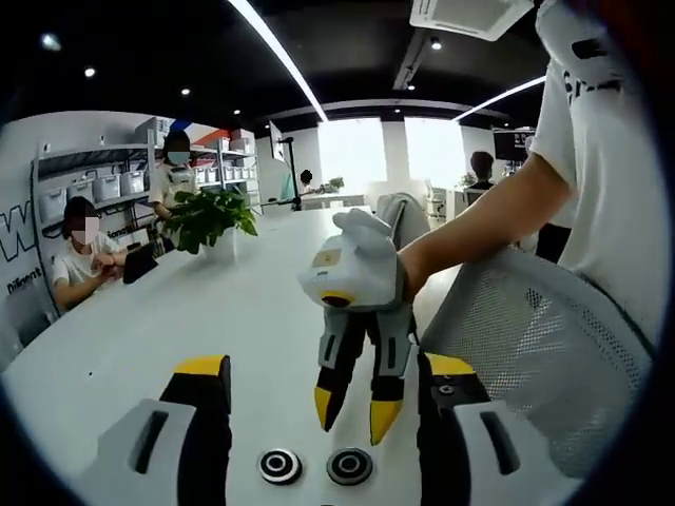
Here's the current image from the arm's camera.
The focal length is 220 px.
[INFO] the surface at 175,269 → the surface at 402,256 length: 88.6 centimeters
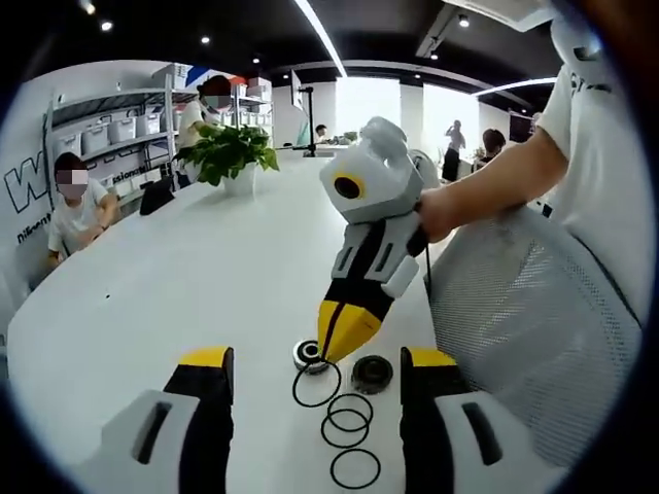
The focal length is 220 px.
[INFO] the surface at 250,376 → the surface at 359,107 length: 566.3 centimeters
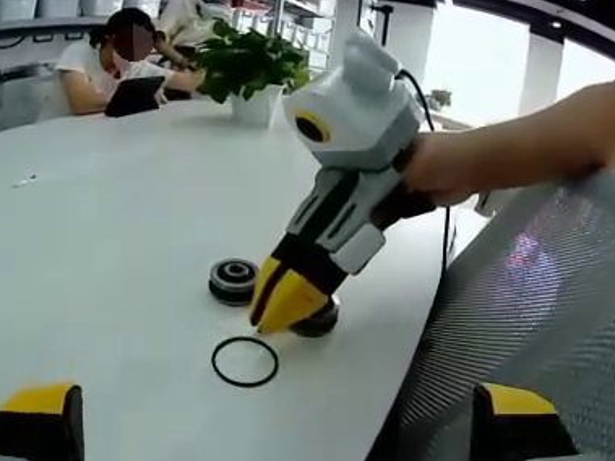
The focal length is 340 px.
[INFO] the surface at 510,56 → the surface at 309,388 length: 579.6 centimeters
